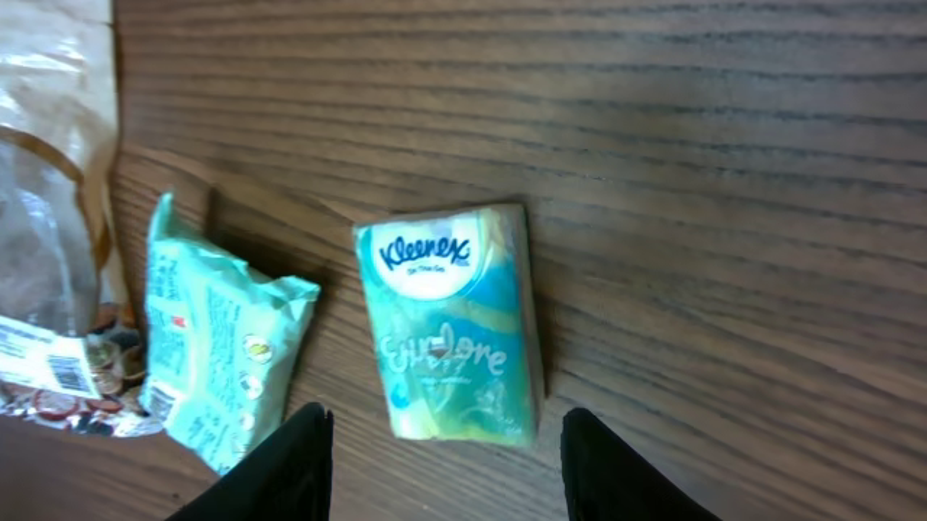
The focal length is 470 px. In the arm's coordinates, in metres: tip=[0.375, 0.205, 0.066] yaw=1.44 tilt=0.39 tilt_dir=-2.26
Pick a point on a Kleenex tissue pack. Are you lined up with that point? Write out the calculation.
Kleenex tissue pack: at (452, 326)
Spot straight below the gripper: (510, 346)
Offset right in the image: about -0.017 m
Offset up in the image: about 0.005 m
Image right, in the arm's axes = (cos(yaw), sin(yaw)) = (cos(1.44), sin(1.44)) = (0.130, 0.991)
Image up, in the arm's axes = (-sin(yaw), cos(yaw)) = (-0.991, 0.130)
Move = offset right * image right + offset up * image up = -0.017 * (0.130, 0.991) + 0.005 * (-0.991, 0.130) = (-0.007, -0.016) m
New position = tip + move = (0.375, 0.205) + (-0.007, -0.016) = (0.368, 0.189) m
Length of the move = sqrt((-0.007)^2 + (-0.016)^2) = 0.017 m
Lined up (within 0.02 m)? 0.017 < 0.02, so yes
